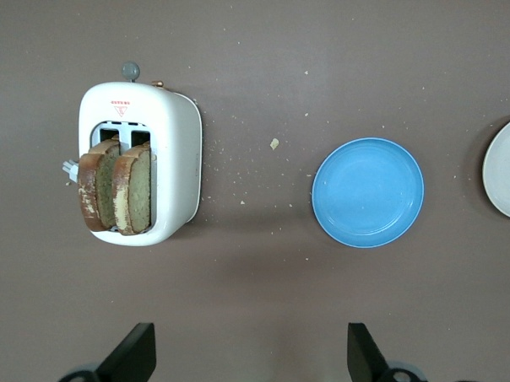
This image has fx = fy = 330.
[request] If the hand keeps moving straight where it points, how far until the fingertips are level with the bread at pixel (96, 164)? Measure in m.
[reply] 0.212 meters
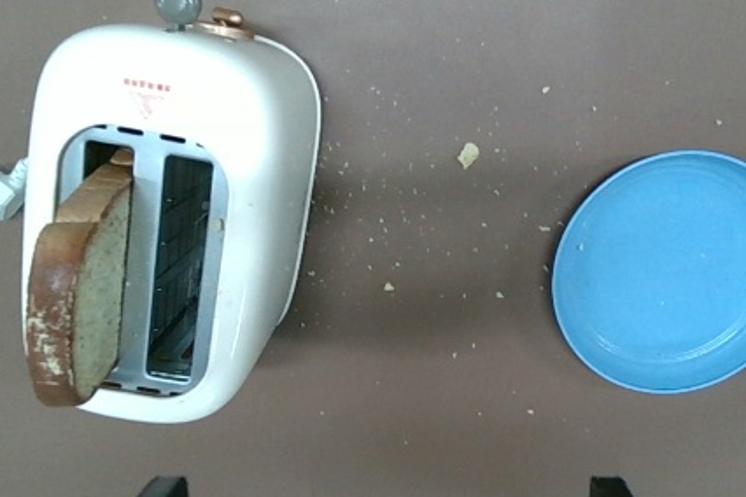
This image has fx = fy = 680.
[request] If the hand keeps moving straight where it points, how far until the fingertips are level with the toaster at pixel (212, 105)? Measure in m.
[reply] 0.190 meters
